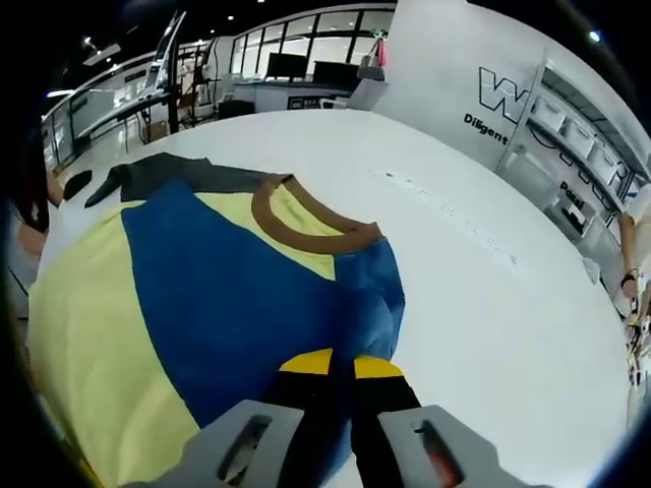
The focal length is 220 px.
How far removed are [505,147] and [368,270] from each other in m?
2.489

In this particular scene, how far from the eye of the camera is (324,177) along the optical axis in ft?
0.880

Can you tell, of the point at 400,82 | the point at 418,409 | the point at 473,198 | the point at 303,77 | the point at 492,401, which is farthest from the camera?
the point at 303,77

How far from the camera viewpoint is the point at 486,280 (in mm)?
195

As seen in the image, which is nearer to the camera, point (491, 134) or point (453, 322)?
point (453, 322)

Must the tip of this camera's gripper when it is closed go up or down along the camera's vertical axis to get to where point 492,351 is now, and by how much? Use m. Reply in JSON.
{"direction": "down", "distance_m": 0.028}

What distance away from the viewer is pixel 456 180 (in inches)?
15.33

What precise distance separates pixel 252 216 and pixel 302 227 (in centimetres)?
4.9

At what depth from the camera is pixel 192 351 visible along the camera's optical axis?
0.315ft

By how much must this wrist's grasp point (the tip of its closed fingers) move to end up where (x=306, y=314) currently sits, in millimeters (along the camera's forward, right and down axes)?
(1, -31, -18)

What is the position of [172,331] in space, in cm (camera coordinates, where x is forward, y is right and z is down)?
(9.9, -10.4, 4.9)

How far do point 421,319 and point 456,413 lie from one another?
3.09 inches

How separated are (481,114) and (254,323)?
102.42 inches

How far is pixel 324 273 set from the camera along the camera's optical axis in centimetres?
15.7

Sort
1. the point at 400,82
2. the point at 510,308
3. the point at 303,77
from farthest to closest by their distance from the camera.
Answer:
the point at 303,77 → the point at 400,82 → the point at 510,308

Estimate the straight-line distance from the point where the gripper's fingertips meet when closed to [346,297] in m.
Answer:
0.030

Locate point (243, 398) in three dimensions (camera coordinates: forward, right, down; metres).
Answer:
(0.086, -0.049, 0.075)

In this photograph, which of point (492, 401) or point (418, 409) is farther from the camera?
point (492, 401)

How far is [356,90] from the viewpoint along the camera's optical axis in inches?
67.44

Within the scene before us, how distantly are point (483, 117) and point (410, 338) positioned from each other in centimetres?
253.3

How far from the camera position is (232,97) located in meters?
1.964

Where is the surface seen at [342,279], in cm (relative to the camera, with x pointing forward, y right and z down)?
(15.4, 0.3, 1.8)

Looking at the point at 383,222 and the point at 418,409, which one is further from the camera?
the point at 383,222

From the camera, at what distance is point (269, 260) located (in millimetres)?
153

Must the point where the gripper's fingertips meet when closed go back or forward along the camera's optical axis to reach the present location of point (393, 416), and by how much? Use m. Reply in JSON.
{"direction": "back", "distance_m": 0.074}

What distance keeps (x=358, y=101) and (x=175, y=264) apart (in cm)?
218.2

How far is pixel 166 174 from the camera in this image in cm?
21.5
